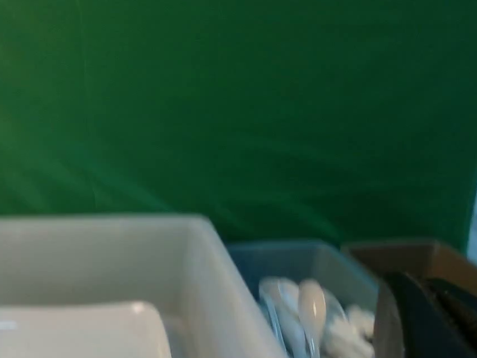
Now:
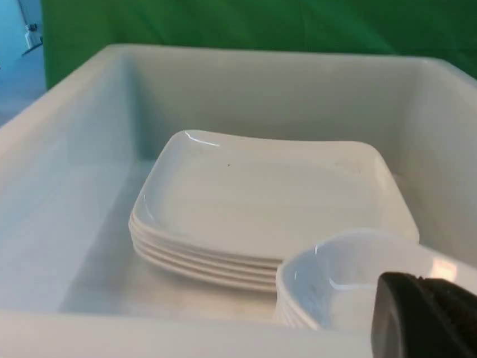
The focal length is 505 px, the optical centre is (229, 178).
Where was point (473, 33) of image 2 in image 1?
[229, 193]
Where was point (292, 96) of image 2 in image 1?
[86, 255]
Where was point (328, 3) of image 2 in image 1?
[112, 177]
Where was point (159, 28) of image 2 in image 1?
out of view
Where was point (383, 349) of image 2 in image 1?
on the gripper
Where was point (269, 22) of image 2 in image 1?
[62, 193]
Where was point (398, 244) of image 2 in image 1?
out of view
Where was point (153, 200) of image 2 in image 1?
out of view
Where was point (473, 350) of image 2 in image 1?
on the gripper
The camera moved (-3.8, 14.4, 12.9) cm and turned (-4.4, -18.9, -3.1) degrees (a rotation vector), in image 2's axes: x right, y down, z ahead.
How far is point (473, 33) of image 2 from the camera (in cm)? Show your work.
In image 1: (229, 193)
Lens distortion: small
Corrected for the turn = (229, 193) rotated by (4.4, 18.9, 3.1) degrees = (402, 158)
Parallax in y = 158 − 33 = 125 px
Pixels from centre = 158 − 178 = -20 px
Depth = (focal length × move down − pixels from centre × move ahead) ÷ parallax = (505 × 14.4 − (-20) × 12.9) ÷ 125 = (7272 − (-258)) ÷ 125 = 7530 ÷ 125 = 60.2 cm
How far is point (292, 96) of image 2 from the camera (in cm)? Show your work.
In image 1: (86, 255)
Lens distortion: small
Corrected for the turn = (86, 255) rotated by (4.4, 18.9, 3.1) degrees = (254, 210)
Parallax in y = 210 − 96 = 114 px
Pixels from centre = 210 − 178 = 32 px
Depth = (focal length × move down − pixels from centre × move ahead) ÷ parallax = (505 × 14.4 − 32 × 12.9) ÷ 114 = (7272 − 412.8) ÷ 114 = 6859.2 ÷ 114 = 60.2 cm
